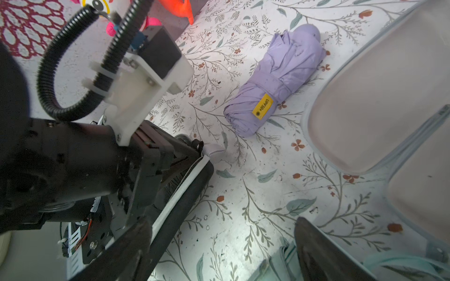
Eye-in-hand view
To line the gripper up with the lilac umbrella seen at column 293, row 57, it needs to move 9 cm to the right.
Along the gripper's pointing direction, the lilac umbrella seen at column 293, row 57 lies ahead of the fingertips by 16 cm.
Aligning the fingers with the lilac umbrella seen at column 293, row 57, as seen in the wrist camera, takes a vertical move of 8 cm up.
